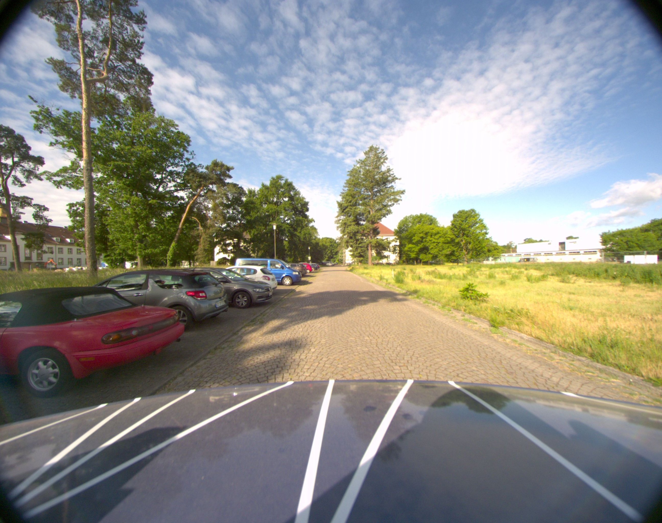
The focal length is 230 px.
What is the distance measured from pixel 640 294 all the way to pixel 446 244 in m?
42.9

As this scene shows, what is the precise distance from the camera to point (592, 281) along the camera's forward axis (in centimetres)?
1419

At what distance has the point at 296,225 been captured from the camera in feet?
219

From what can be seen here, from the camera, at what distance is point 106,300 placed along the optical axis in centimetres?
394

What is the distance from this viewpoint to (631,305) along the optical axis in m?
7.68

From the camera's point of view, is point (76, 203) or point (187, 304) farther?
point (76, 203)

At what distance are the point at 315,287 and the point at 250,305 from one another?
7408mm

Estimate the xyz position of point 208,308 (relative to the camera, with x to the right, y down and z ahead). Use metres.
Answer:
(-3.07, 1.10, 5.74)

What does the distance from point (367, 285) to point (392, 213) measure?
40.9 meters

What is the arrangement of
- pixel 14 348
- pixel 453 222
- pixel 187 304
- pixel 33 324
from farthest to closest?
pixel 453 222
pixel 187 304
pixel 33 324
pixel 14 348

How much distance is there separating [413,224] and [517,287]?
66067mm

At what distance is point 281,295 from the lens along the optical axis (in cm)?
1241

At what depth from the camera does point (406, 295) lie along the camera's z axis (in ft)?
37.8

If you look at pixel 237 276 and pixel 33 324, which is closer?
pixel 33 324

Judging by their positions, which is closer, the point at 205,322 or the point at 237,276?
the point at 205,322

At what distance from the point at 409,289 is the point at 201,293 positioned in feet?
31.1

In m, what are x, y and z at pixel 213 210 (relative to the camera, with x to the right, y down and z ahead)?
(-19.84, -9.00, 38.88)

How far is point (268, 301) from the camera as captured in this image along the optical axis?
29.8 ft

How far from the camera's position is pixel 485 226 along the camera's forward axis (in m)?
44.1

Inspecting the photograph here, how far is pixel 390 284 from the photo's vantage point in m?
15.5

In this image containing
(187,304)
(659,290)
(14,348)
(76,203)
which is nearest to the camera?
(14,348)

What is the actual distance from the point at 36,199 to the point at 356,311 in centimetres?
5501

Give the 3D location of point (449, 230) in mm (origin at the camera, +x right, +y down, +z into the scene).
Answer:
(25469, -7206, 50347)
